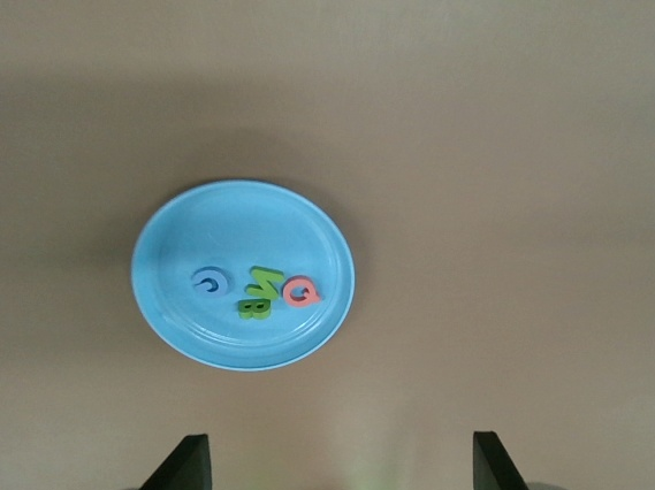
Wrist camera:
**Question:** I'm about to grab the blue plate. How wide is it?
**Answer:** About 7.7 inches.

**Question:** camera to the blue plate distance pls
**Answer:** About 15.9 inches.

